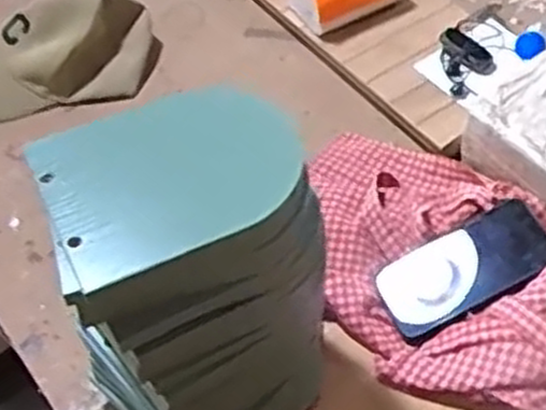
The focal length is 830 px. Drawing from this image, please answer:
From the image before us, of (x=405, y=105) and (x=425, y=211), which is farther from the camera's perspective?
(x=405, y=105)

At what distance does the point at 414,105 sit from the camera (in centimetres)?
95.4

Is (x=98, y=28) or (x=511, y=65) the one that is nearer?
(x=511, y=65)

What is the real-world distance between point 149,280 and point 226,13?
29.17 inches

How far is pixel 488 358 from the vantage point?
28.32 inches

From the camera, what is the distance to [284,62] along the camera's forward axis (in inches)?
42.19

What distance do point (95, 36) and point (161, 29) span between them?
0.480 ft

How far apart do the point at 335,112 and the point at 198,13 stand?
321 mm

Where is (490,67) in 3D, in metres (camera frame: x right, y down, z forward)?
(0.252, -0.159, 0.948)

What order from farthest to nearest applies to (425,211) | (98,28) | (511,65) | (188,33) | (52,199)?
(188,33)
(98,28)
(511,65)
(425,211)
(52,199)

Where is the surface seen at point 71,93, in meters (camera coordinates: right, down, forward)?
(-0.262, -0.145, 1.083)

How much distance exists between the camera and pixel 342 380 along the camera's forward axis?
757 millimetres

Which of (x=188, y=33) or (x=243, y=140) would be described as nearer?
(x=243, y=140)

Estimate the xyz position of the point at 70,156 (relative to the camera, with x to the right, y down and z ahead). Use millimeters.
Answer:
(-141, -34, 581)

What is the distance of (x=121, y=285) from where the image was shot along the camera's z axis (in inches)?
19.70

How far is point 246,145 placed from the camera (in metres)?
0.569

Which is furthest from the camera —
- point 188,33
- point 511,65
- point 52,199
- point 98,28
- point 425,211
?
point 188,33

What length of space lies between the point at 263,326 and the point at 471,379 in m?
0.225

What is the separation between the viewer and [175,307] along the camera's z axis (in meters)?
0.532

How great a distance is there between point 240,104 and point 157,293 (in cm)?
14.9

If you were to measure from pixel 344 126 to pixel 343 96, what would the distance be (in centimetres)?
4.2

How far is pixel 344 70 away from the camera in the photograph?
1.033m

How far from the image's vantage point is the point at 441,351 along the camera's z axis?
745 mm
